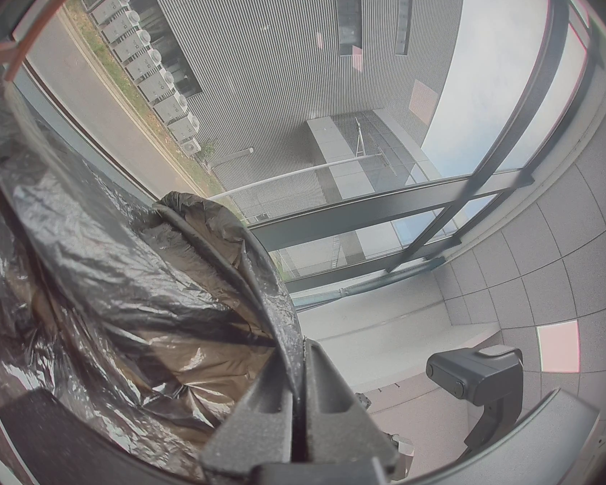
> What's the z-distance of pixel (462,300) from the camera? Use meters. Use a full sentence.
From the lens, pixel (462,300) is about 2.56 meters away.
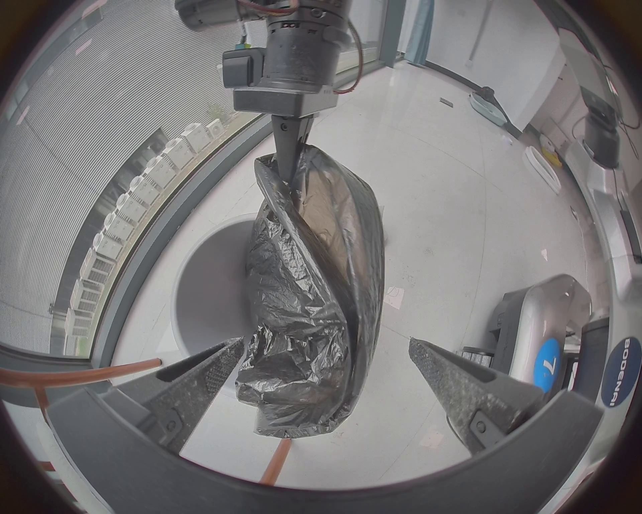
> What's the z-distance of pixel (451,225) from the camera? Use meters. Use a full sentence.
From the lens, pixel (451,225) is about 0.48 meters away.
